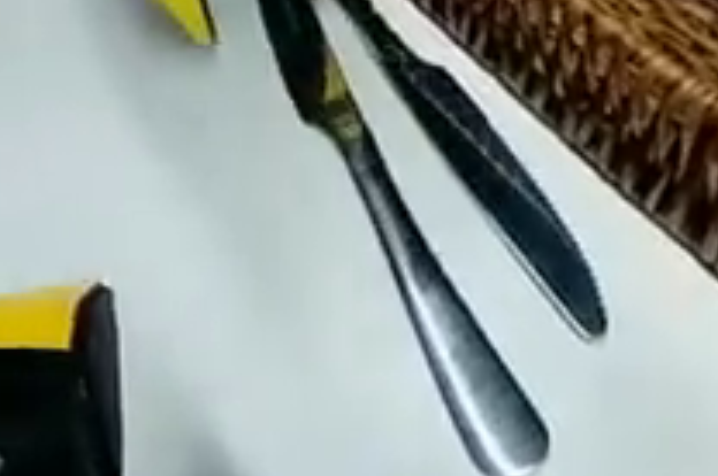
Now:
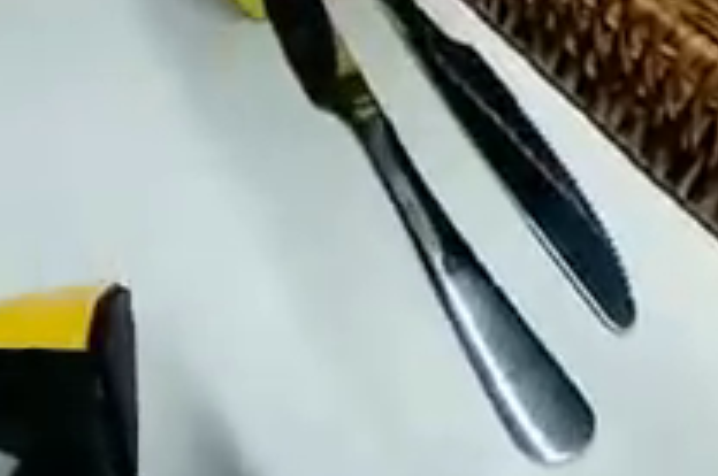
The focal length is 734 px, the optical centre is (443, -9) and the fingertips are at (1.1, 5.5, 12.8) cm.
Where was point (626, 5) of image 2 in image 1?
[590, 26]
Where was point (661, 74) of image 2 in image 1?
[626, 92]
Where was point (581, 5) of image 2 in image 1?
[548, 25]
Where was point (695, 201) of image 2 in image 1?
[663, 214]
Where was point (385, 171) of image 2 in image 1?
[365, 188]
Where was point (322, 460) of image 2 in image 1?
[306, 474]
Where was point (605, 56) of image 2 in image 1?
[572, 76]
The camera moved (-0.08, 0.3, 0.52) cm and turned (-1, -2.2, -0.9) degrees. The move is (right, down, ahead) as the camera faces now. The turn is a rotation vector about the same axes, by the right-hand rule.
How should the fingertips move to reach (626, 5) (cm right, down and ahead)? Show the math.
Match in image 1: (590, 26)
Lens distortion: small
Without the rotation = (590, 26) rotated by (1, 2.2, 0.9) degrees = (619, 16)
Parallax in y = 16 - 5 = 11 px
Pixels from centre = 16 - (-9) = 25 px
Depth = (focal length * move down - pixels from centre * move ahead) / parallax = (734 * 0.3 - 25 * 0.52) / 11 = (220.2 - 13) / 11 = 207.2 / 11 = 18.8 cm
Right of the camera = (x - centre x) * depth / focal length = (626 - 443) * 18.8 / 734 = 4.7 cm
Down from the camera = (y - centre y) * depth / focal length = (5 - (-9)) * 18.8 / 734 = 0.4 cm
Offset = (right, down, depth) - fingertips = (4.7, 0.4, 18.8) - (1.1, 5.5, 12.8) = (3.6, -5.1, 6.0) cm
Is that point where the fingertips would close? no
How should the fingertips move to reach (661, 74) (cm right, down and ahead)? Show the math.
Match in image 1: (626, 92)
Lens distortion: small
Without the rotation = (626, 92) rotated by (1, 2.2, 0.9) degrees = (654, 83)
Parallax in y = 83 - 74 = 9 px, too small to triangulate
Depth by eye: about 17.9 cm
Right of the camera: about 5.5 cm
Down from the camera: about 2.1 cm
Offset = (right, down, depth) - fingertips = (5.5, 2.1, 17.9) - (1.1, 5.5, 12.8) = (4.4, -3.4, 5.1) cm
Is that point where the fingertips would close? no
